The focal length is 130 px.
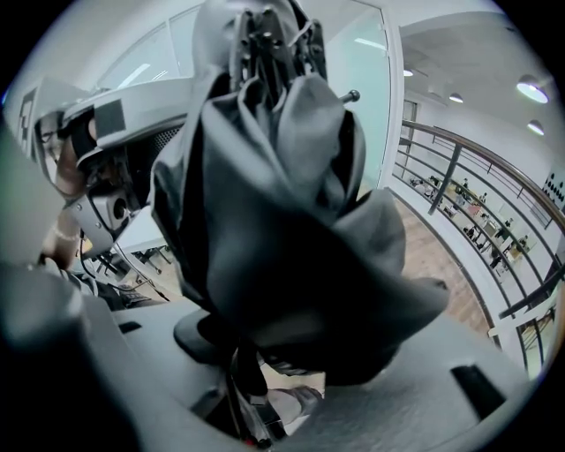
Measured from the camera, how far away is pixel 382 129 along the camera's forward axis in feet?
3.860

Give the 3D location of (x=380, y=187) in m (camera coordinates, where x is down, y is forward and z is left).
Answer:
(-0.483, 1.597, -1.352)

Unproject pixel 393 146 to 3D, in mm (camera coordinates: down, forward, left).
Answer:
(-903, 1203, -1306)

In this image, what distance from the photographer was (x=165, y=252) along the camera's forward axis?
4.585ft

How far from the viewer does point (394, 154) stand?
4.162 feet

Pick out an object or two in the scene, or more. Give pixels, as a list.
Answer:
- folded black umbrella (283, 203)

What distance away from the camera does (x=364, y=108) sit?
128.7cm

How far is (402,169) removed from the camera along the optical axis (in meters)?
1.423

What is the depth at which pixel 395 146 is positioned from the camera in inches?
47.28

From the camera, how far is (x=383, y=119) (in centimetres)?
109.7

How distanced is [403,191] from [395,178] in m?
0.230

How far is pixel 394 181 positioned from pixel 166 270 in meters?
3.199

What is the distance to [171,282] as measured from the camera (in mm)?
1088
